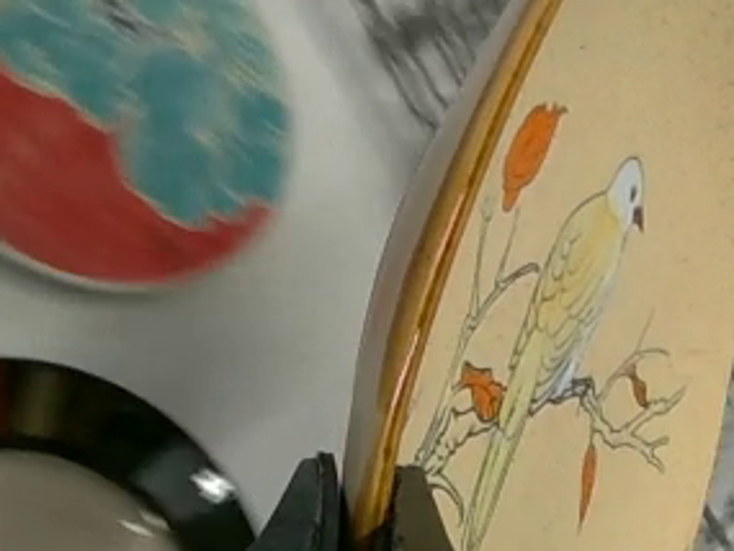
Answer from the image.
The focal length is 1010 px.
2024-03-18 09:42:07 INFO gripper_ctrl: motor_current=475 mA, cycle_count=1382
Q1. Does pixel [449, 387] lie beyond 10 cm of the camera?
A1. Yes.

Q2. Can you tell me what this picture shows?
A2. A gripper is at the brown rim of a cream-coloured piece painted with a long-tailed bird on a branch, with a teal-and-red round piece and a black-rimmed round piece nearby on a pale surface.

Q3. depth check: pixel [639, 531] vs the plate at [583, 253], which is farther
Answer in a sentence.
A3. Of pixel [639, 531] and the plate at [583, 253], the more remote from the camera is pixel [639, 531].

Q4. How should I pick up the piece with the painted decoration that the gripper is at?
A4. Hold it gently but firmly by the rim, keep it steady, and avoid scraping the painted surface.

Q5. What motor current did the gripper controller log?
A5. The logged motor current was 475 mA.

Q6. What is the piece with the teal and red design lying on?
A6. It is lying on a pale grey-white surface.

